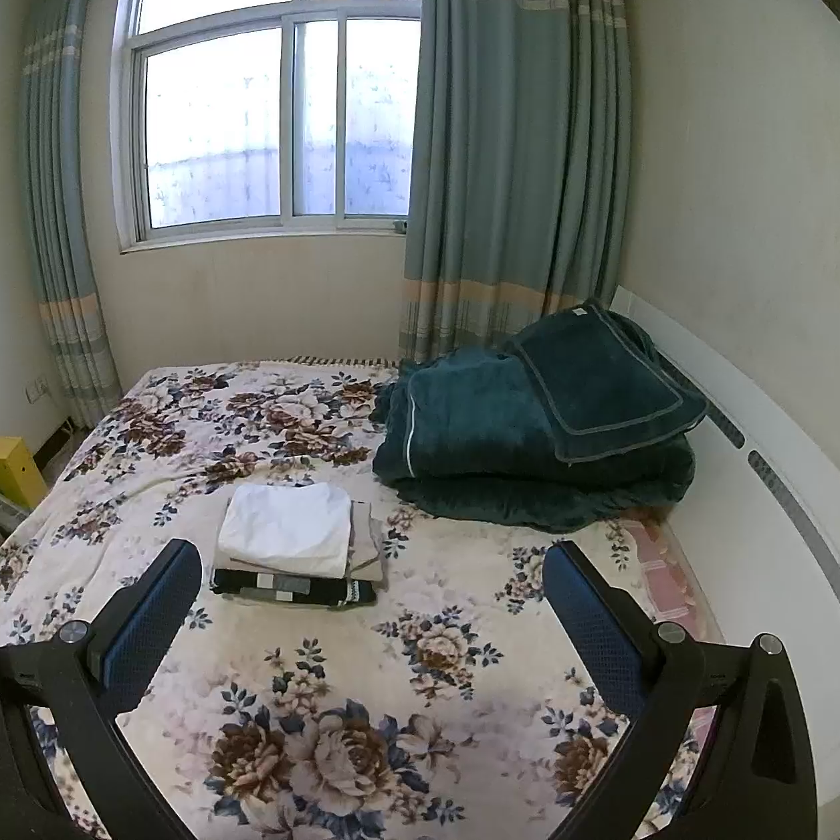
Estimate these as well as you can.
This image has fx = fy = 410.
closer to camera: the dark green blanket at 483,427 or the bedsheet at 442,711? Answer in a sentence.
For the dark green blanket at 483,427 versus the bedsheet at 442,711, closer to the camera is the bedsheet.
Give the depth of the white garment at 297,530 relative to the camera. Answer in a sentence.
The z-distance from the camera to the white garment at 297,530 is 71.5 centimetres.
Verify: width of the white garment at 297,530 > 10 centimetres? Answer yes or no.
Yes
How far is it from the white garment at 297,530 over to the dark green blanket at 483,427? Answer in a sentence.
Going straight from the white garment at 297,530 to the dark green blanket at 483,427 covers 48.1 centimetres.
